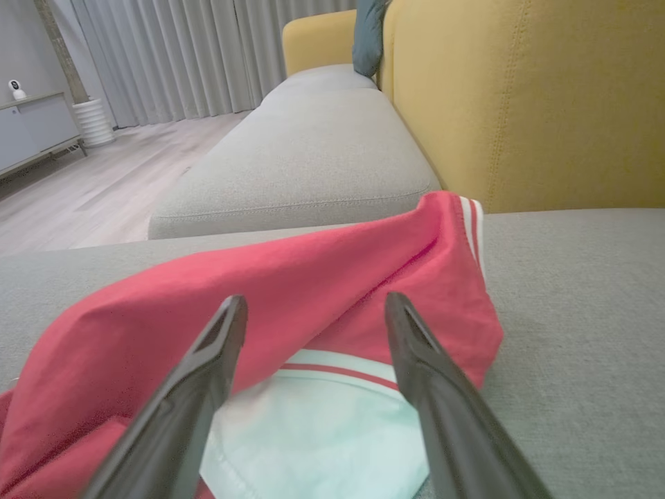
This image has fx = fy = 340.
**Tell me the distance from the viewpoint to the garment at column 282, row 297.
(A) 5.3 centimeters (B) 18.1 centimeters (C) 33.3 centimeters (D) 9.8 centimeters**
(B) 18.1 centimeters

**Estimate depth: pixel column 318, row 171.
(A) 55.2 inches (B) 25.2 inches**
(B) 25.2 inches

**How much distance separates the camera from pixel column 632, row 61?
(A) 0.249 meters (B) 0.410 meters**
(B) 0.410 meters

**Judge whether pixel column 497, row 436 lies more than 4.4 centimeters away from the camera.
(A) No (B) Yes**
(B) Yes

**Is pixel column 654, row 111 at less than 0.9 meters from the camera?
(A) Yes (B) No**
(A) Yes

